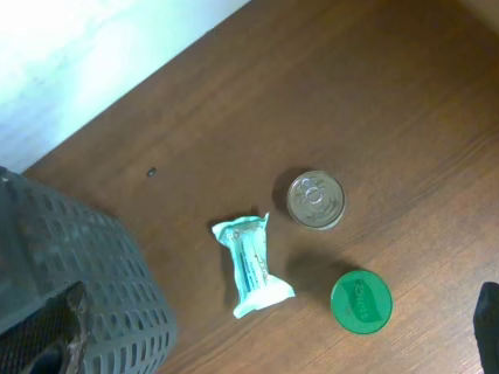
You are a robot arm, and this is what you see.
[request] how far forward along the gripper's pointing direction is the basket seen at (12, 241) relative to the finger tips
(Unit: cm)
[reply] 15.5 centimetres
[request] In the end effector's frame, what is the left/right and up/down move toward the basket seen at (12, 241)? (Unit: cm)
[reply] 20.2 centimetres to the left; 9.7 centimetres down
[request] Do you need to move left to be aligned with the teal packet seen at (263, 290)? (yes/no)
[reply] yes
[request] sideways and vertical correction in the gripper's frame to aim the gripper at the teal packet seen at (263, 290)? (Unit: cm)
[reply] 2.8 centimetres to the left; 25.8 centimetres down
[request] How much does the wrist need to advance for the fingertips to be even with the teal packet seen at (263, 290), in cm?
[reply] 27.9 centimetres
